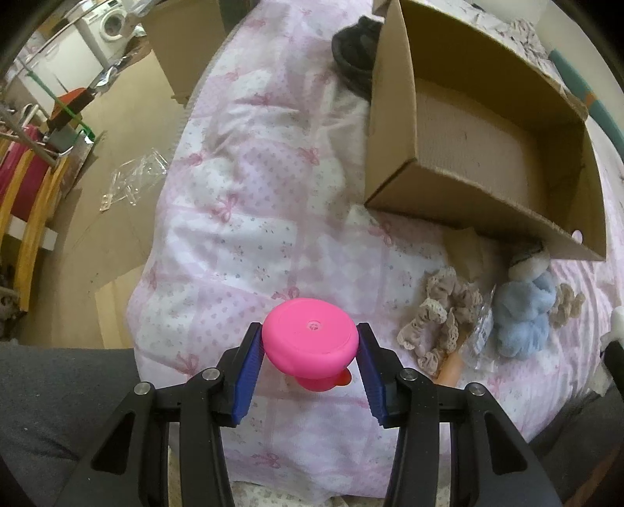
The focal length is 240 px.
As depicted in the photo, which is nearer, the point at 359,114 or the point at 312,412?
the point at 312,412

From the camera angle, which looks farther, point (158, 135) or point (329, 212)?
point (158, 135)

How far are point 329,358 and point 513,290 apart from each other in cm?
16.2

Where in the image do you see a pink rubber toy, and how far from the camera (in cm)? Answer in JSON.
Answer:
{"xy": [310, 339], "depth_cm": 9.7}

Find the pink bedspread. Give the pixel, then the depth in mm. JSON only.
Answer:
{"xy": [242, 202], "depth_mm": 176}

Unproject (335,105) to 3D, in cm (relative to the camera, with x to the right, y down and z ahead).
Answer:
(2.7, -16.8, 21.0)

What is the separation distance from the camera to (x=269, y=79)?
198 millimetres

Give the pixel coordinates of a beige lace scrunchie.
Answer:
[436, 319]

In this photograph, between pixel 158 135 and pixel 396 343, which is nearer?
pixel 396 343

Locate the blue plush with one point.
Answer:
(525,312)

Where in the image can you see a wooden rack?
(40, 218)

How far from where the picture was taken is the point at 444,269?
167 millimetres

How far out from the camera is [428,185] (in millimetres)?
113

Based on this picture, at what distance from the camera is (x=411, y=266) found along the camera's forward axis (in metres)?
0.171

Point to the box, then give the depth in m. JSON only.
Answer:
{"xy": [460, 210], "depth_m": 0.136}

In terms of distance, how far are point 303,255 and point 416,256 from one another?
87 mm

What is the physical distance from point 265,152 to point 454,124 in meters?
0.204

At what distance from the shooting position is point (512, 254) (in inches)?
6.92

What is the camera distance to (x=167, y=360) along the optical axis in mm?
142

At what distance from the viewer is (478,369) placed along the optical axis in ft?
0.511

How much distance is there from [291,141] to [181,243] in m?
0.127

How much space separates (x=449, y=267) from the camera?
16.4 cm

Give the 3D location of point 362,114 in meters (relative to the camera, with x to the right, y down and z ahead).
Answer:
(0.053, -0.153, 0.205)
